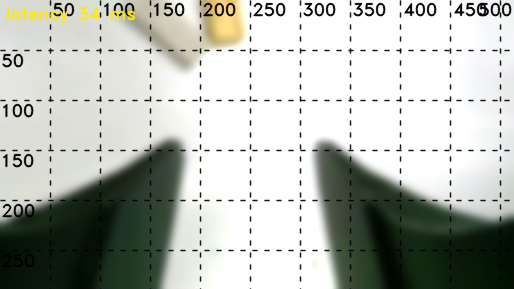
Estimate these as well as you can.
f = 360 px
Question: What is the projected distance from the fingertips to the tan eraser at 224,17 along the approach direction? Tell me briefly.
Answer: Approximately 11.0 centimetres.

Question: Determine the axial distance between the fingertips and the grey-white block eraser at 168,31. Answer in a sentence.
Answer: I'd say 9.4 centimetres.

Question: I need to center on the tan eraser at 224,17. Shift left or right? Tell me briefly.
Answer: My answer: left.

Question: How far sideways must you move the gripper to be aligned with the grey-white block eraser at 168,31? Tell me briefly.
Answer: Estimate: 5.1 centimetres to the left.

